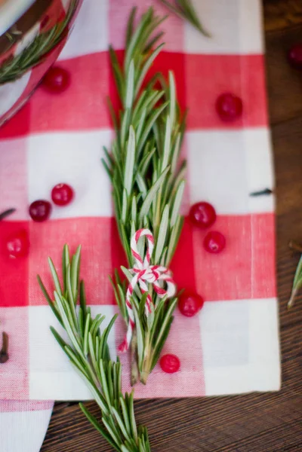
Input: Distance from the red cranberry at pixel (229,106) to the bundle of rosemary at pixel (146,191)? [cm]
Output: Estimated: 6 cm.
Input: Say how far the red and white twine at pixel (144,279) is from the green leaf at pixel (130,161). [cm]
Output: approx 5 cm
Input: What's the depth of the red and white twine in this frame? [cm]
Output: Depth: 32 cm.
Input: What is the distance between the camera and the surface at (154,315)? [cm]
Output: About 32 cm.
